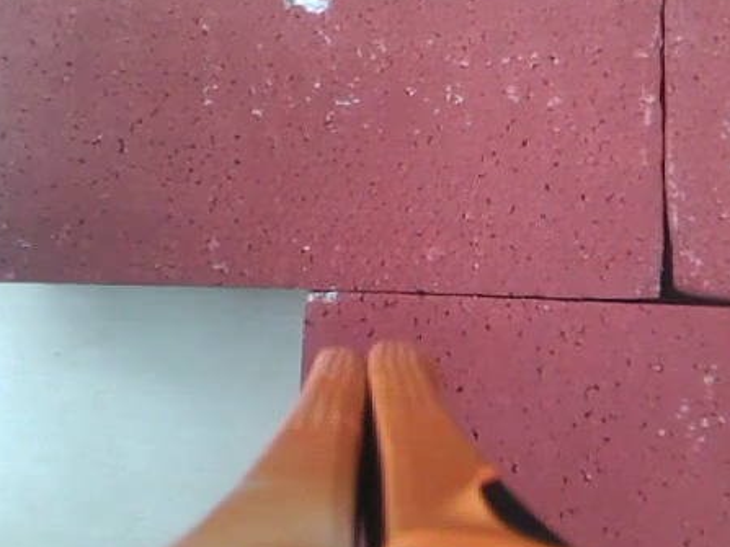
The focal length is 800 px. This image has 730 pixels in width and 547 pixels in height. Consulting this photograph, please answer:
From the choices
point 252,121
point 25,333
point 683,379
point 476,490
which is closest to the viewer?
point 476,490

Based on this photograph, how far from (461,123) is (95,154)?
12.7 cm

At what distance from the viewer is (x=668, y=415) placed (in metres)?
0.247

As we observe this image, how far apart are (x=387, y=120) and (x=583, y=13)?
0.072 metres

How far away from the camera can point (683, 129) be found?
24.7cm

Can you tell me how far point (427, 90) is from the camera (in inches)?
10.28

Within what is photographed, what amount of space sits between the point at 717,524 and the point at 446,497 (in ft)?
0.649

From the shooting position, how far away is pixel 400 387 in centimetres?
10.2

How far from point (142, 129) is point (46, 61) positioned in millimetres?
45

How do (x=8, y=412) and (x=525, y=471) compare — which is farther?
(x=8, y=412)

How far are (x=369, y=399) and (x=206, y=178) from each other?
0.617 ft

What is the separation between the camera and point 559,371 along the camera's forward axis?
0.828 ft

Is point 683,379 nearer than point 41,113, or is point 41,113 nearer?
point 683,379

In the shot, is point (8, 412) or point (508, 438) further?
point (8, 412)

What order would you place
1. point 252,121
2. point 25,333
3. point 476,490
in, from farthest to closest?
point 25,333, point 252,121, point 476,490

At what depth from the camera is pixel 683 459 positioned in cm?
24.7

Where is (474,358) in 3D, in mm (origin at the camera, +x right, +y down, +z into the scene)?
(34, 26, 257)

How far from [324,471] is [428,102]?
0.194 metres

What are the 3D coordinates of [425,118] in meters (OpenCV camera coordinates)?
(0.020, -0.051, 0.261)

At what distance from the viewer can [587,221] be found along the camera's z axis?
25.2 centimetres

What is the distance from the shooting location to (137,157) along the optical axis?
10.91 inches

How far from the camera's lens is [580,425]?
0.825 feet

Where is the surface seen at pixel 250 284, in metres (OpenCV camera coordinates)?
(-0.038, 0.004, 0.270)
